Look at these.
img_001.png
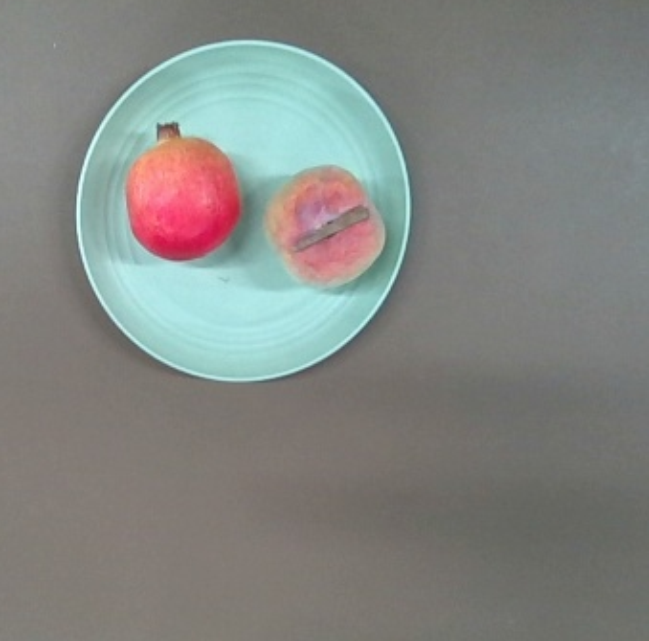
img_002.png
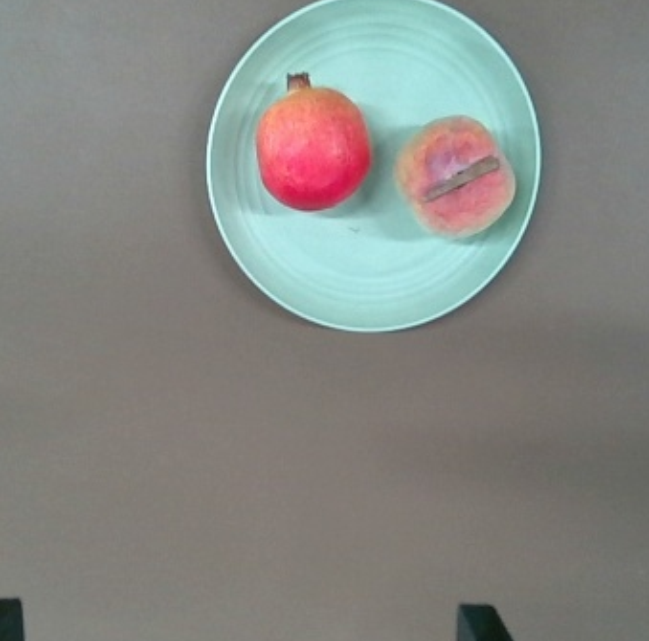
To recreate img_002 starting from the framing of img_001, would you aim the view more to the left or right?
left
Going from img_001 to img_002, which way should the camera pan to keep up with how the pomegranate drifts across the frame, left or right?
right
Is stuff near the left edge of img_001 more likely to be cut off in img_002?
no
